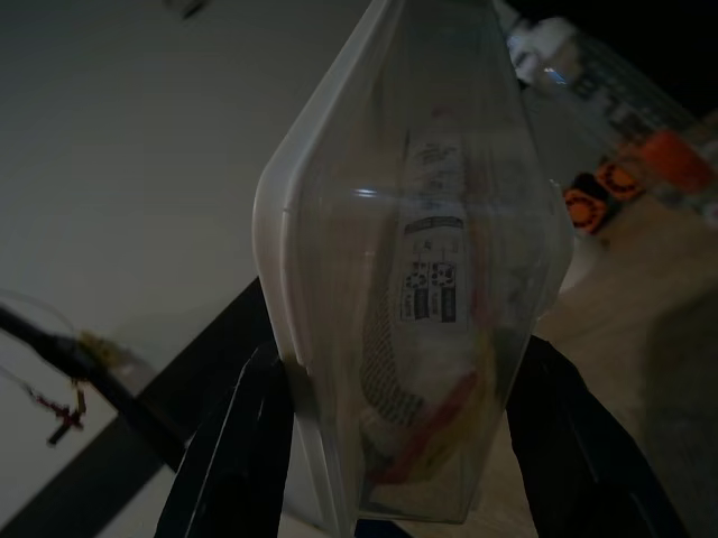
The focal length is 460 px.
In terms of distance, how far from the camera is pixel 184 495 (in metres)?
0.064

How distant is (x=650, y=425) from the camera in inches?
12.27

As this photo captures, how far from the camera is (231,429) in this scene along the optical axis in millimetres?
72

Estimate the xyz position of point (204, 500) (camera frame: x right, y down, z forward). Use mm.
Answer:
(-22, 34, 64)

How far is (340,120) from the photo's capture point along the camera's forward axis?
0.097 meters

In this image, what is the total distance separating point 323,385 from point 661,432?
30.3 centimetres

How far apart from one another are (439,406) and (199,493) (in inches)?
2.31

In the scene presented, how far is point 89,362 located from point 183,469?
0.915m

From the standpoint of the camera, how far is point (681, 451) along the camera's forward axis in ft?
0.892

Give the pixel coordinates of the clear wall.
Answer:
(416, 280)

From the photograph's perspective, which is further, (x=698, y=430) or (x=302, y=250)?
(x=698, y=430)

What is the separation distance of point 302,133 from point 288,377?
0.155 ft

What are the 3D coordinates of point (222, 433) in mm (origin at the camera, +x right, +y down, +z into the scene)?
(-22, 27, 71)

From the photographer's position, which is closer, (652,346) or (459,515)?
(459,515)

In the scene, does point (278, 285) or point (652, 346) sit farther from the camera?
point (652, 346)

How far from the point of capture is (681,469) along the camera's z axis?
0.861ft

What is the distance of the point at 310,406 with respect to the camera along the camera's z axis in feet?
0.301

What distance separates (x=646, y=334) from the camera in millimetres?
400
